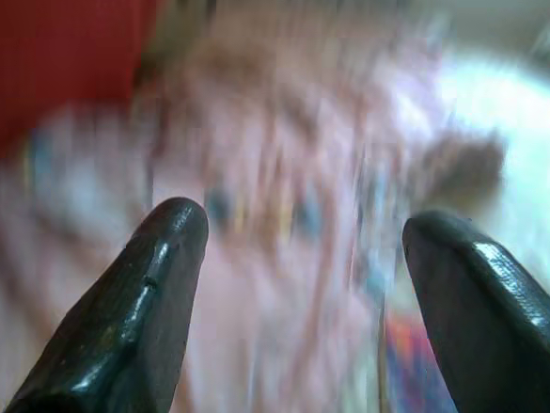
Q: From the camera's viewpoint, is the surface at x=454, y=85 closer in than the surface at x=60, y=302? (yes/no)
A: no
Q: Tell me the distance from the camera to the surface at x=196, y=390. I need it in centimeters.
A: 27.5 cm
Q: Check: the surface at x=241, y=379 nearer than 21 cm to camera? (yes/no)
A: no
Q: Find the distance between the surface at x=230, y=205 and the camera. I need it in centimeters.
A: 41.7 cm
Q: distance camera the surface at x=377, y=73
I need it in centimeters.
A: 85.0 cm
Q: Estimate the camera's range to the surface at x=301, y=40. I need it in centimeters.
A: 90.5 cm
